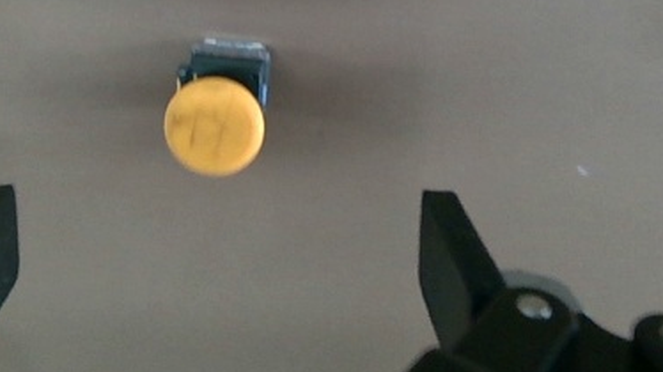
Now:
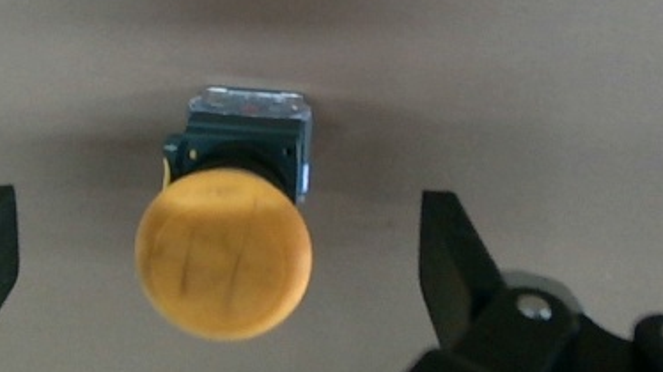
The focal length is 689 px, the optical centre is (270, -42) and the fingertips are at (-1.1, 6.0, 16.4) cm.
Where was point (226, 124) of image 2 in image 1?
[216, 60]
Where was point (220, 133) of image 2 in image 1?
[212, 64]
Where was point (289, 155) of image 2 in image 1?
[255, 78]
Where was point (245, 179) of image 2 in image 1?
[227, 83]
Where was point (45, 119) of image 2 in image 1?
[93, 58]
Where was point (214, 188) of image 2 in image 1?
[209, 87]
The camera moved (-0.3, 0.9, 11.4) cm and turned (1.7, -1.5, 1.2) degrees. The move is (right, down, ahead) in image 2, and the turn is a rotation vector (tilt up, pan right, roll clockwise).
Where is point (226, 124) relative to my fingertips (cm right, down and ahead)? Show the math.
Same point in image 1: (216, 60)
Lens distortion: small
With the camera's turn undone = (216, 60) rotated by (-1.7, 1.5, -1.2) degrees = (236, 82)
Shift in y = 82 - 124 = -42 px
Pixels from centre = 82 - (-42) = 124 px
Depth = (focal length * move down - pixels from centre * move ahead) / shift = (689 * 0.9 - 124 * 11.4) / (-42) = (620.1 - 1413.6) / (-42) = -793.5 / (-42) = 18.9 cm
Right of the camera = (x - centre x) * depth / focal length = (226 - 270) * 18.9 / 689 = -1.2 cm
Down from the camera = (y - centre y) * depth / focal length = (124 - (-42)) * 18.9 / 689 = 4.6 cm
From the fingertips = (right, down, depth) - fingertips = (-1.2, 4.6, 18.9) - (-1.1, 6.0, 16.4) = (-0.1, -1.4, 2.5) cm
Between the fingers? no
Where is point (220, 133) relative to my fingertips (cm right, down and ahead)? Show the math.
Same point in image 1: (212, 64)
Lens distortion: small
With the camera's turn undone = (212, 64) rotated by (-1.7, 1.5, -1.2) degrees = (232, 86)
Shift in y = 86 - 133 = -47 px
Pixels from centre = 86 - (-42) = 128 px
Depth = (focal length * move down - pixels from centre * move ahead) / shift = (689 * 0.9 - 128 * 11.4) / (-47) = (620.1 - 1459.2) / (-47) = -839.1 / (-47) = 17.9 cm
Right of the camera = (x - centre x) * depth / focal length = (220 - 270) * 17.9 / 689 = -1.3 cm
Down from the camera = (y - centre y) * depth / focal length = (133 - (-42)) * 17.9 / 689 = 4.5 cm
From the fingertips = (right, down, depth) - fingertips = (-1.3, 4.5, 17.9) - (-1.1, 6.0, 16.4) = (-0.2, -1.5, 1.5) cm
Between the fingers? no
